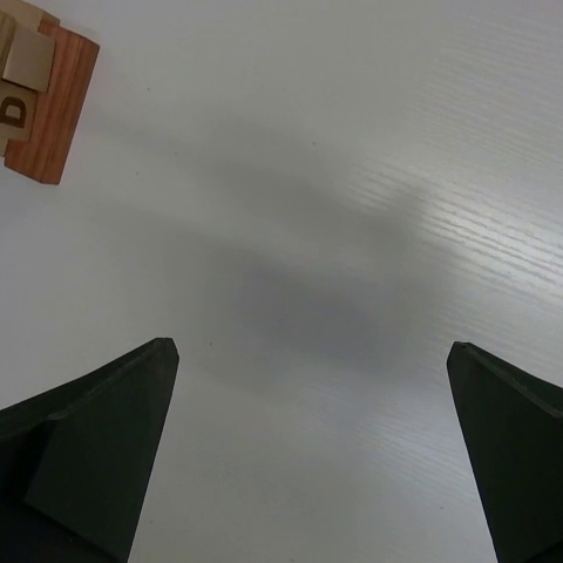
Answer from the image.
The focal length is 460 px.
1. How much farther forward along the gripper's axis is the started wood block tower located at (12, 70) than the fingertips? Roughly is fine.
Around 0.17 meters to go.
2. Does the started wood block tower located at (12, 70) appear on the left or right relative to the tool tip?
Left, as far as I can tell.
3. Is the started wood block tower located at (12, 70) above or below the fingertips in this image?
In the image, the started wood block tower located at (12, 70) is above the fingertips.
